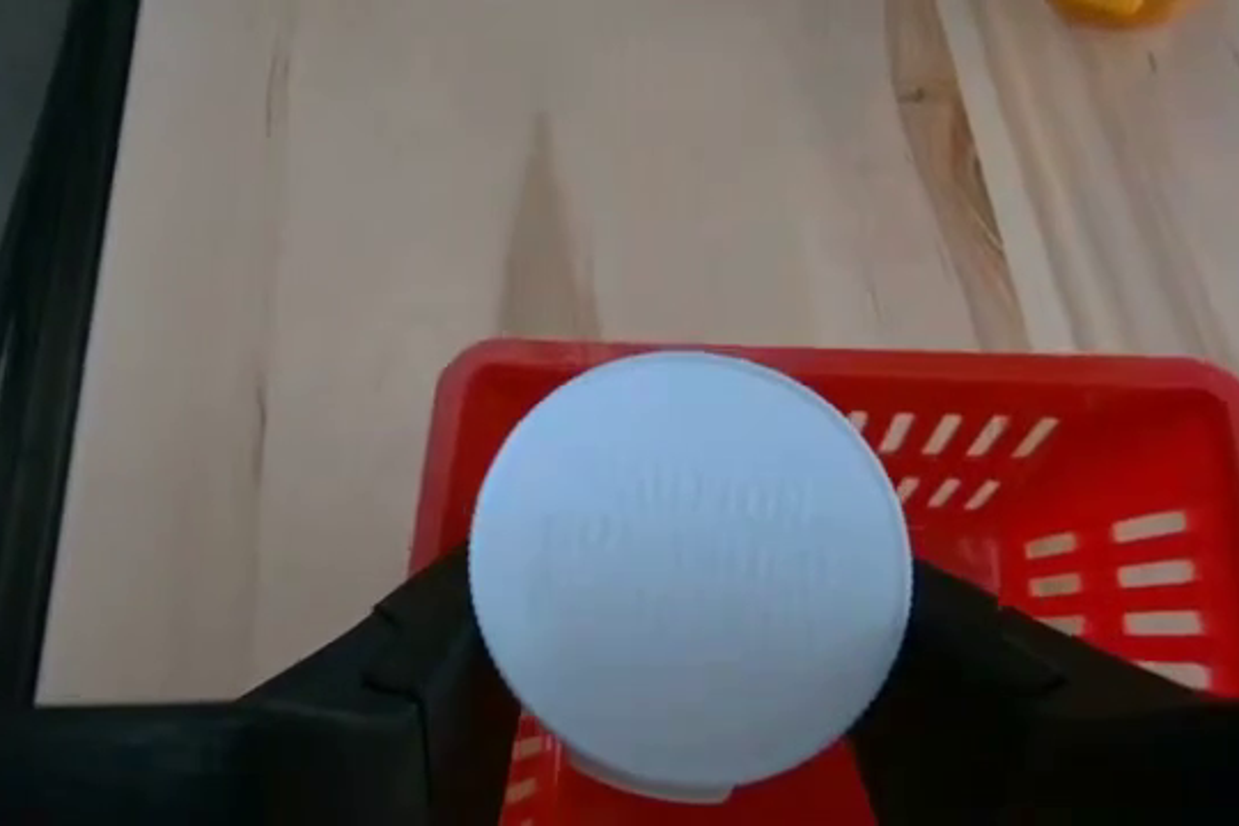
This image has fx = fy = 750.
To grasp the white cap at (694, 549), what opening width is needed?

44 millimetres

